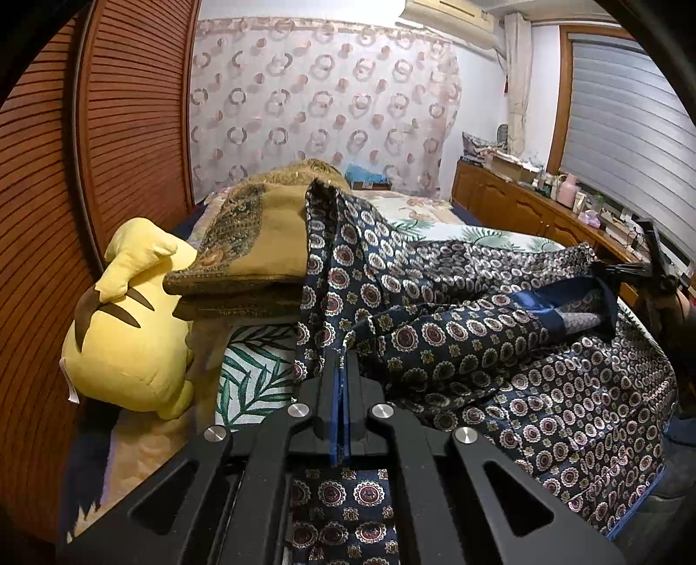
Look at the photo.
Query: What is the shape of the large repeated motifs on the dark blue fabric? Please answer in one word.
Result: Round
Query: What's the depth of the spot at pixel (x=406, y=211) in this frame?
Result: 129.1 cm
Query: Please report the distance between the lens and the yellow plush toy @ (x=131, y=322).
Result: 30.1 cm
Query: For this photo, is the navy garment @ (x=479, y=340) or the spot at pixel (x=396, y=275) closer to the camera?
Result: The navy garment @ (x=479, y=340)
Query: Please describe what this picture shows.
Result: The picture shows a bedroom in which a black gripper is positioned before a bed bearing a patterned navy cloth item, a mustard-coloured textile and a yellow plush toy, with wooden furniture along the sides.
Query: how about the spot at pixel (x=549, y=142), is it farther than 300 cm from the camera
Reply YES or NO.
Result: NO
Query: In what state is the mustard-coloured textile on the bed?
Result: It is folded.
